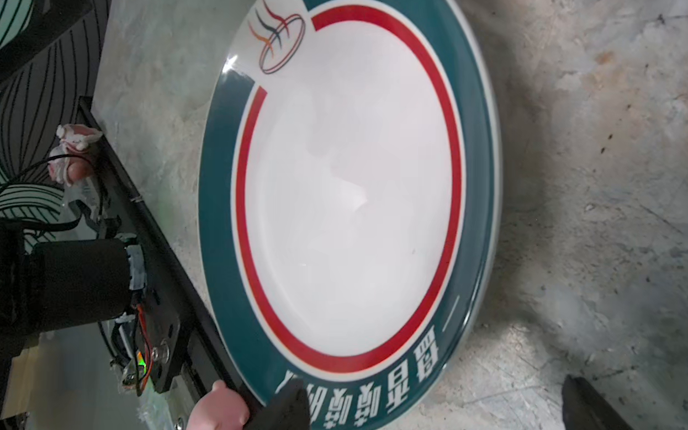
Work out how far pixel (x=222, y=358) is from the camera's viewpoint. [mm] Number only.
280
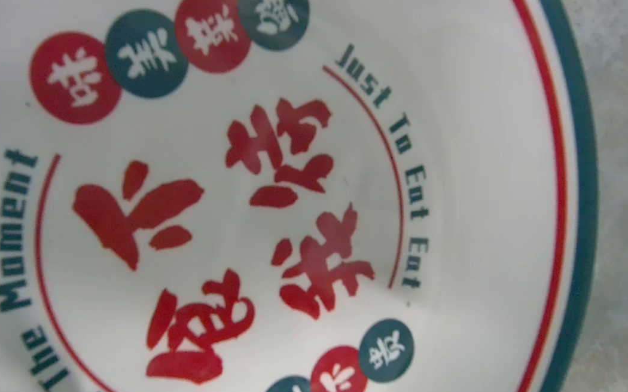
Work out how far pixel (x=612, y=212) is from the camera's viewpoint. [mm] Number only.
160
